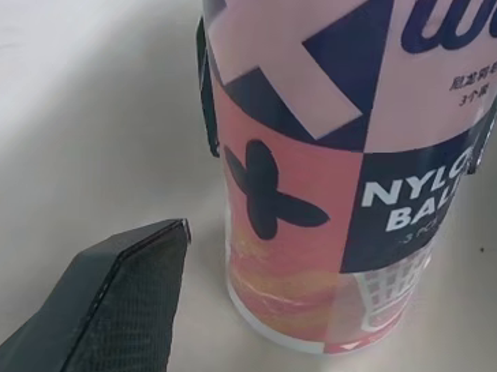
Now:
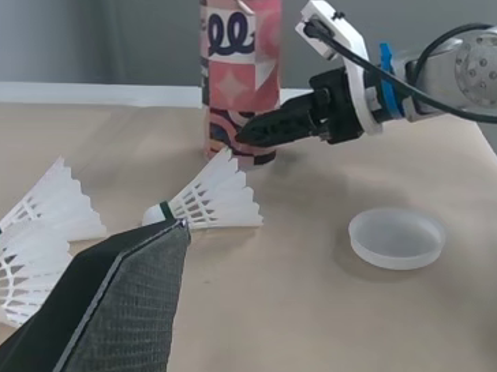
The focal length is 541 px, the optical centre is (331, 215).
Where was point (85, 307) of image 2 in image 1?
on the gripper
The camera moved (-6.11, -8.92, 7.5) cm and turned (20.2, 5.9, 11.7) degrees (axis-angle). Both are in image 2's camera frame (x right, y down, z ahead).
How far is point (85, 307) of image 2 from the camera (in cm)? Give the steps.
In image 1: it moves with the camera, so can't triangulate
Depth ≈ 6.4 cm
